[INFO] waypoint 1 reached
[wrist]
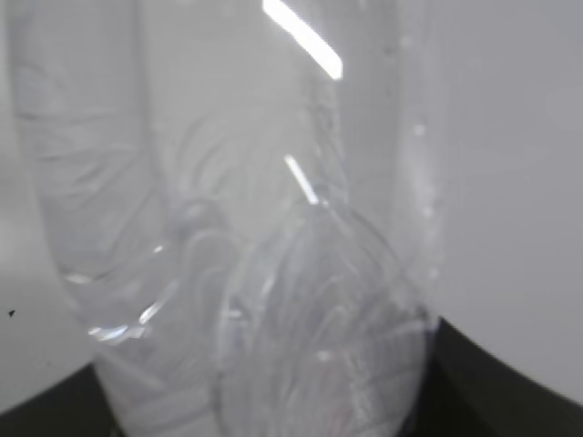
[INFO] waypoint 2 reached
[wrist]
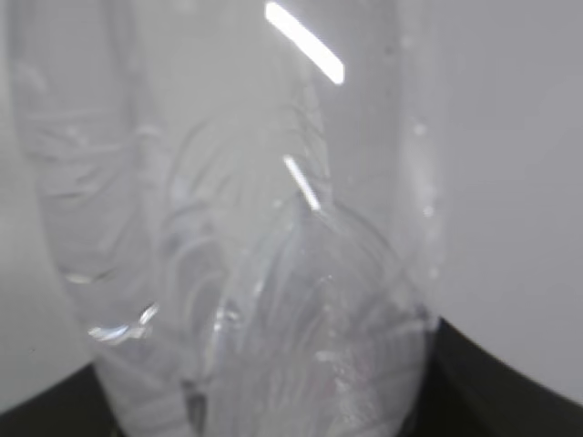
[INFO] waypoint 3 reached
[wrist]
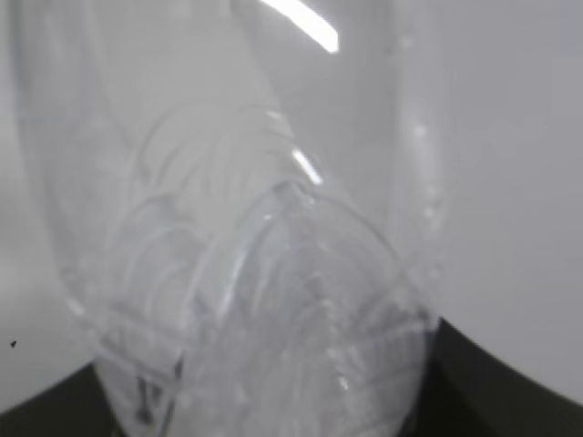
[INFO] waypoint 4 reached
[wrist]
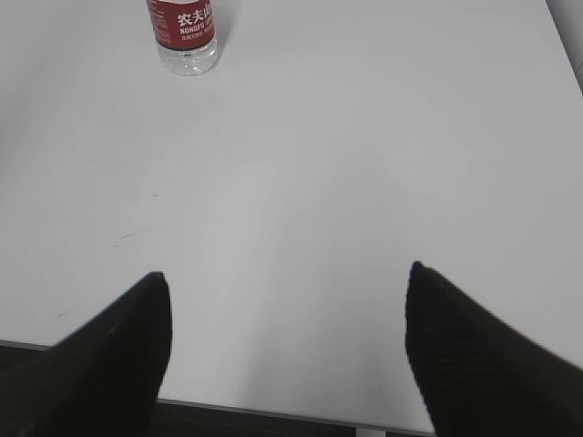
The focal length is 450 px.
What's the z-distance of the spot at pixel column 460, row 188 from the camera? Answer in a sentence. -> The distance from the camera to the spot at pixel column 460, row 188 is 41.3 centimeters.
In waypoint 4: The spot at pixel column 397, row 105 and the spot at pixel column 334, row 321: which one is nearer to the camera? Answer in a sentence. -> The spot at pixel column 397, row 105 and the spot at pixel column 334, row 321 differ in depth, and the closer of them is the spot at pixel column 334, row 321.
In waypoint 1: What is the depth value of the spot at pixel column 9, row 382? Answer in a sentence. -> The depth of the spot at pixel column 9, row 382 is 18.6 centimeters.
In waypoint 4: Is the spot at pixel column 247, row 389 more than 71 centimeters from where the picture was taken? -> nope
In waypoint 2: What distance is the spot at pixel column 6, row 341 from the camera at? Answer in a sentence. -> Seen from the camera, the spot at pixel column 6, row 341 lies at a depth of 18.8 centimeters.
